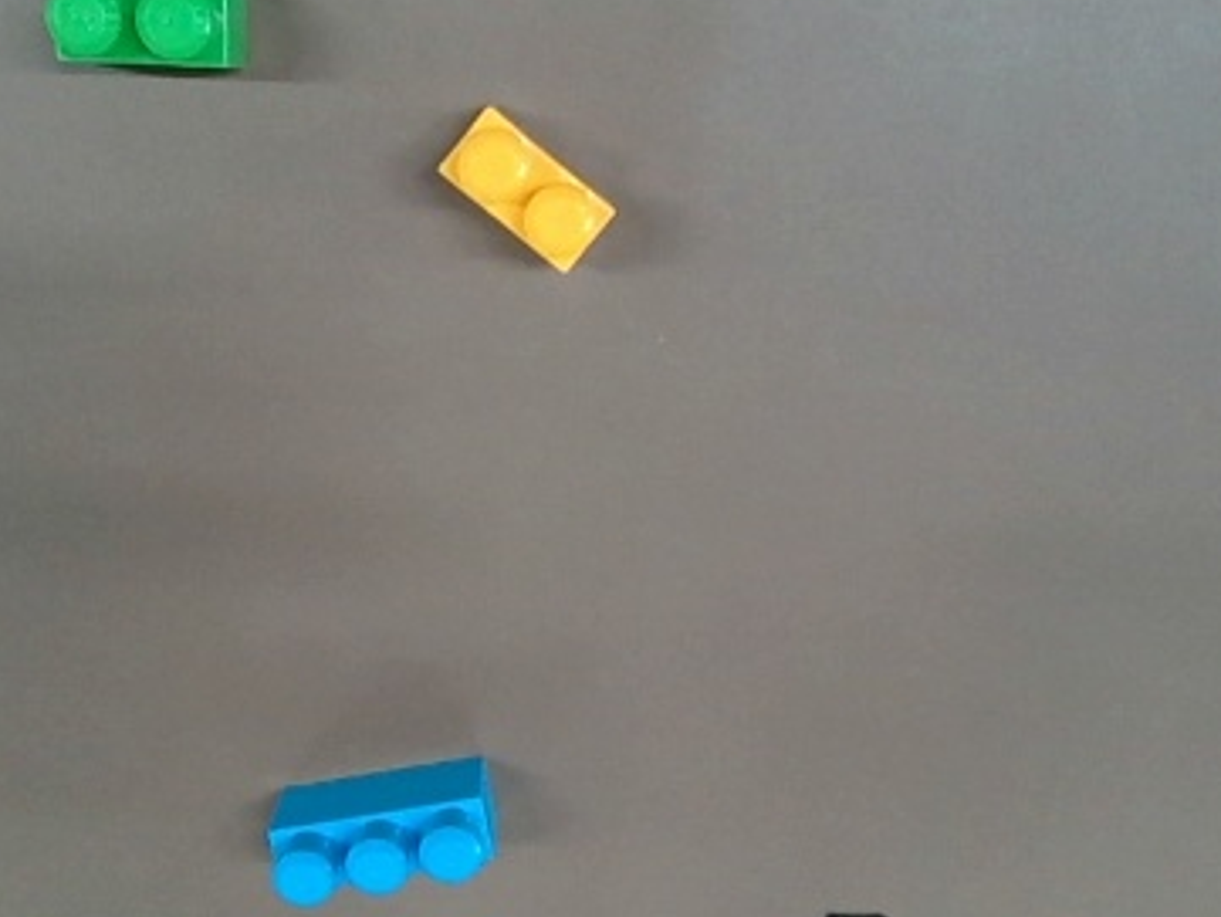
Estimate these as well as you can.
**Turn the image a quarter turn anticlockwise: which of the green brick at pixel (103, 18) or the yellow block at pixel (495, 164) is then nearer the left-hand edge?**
the green brick

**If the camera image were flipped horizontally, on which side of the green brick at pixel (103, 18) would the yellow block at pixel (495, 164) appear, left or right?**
left

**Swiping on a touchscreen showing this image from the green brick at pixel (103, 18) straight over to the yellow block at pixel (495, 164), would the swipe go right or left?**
right

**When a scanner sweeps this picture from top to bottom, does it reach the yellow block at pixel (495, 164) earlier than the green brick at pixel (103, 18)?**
no

